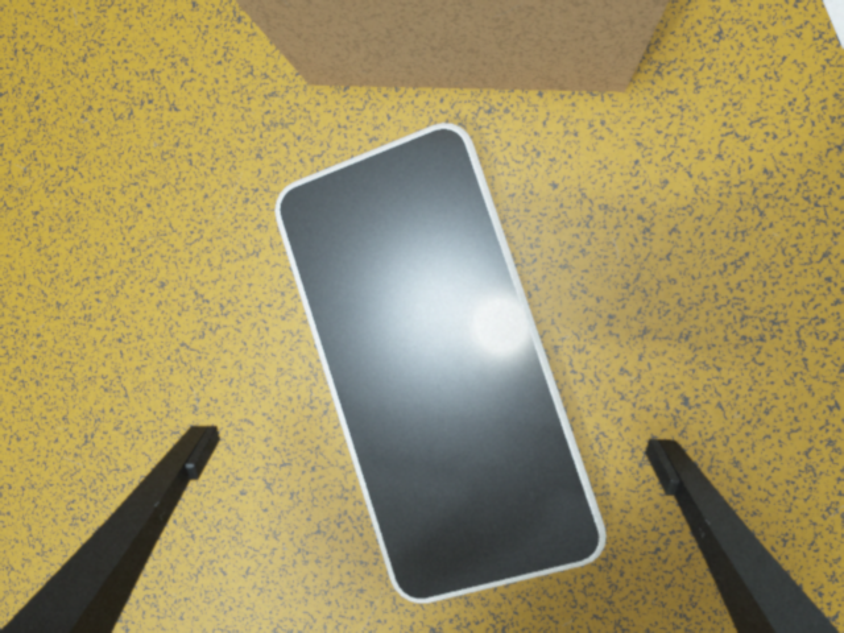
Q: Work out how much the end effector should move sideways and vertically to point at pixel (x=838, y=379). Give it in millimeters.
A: 119 right and 1 up
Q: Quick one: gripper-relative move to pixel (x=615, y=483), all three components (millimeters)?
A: 58 right, 34 down and 20 forward
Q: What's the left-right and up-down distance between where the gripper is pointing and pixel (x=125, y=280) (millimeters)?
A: 116 left and 9 up
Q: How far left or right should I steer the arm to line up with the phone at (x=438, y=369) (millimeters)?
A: 2 right
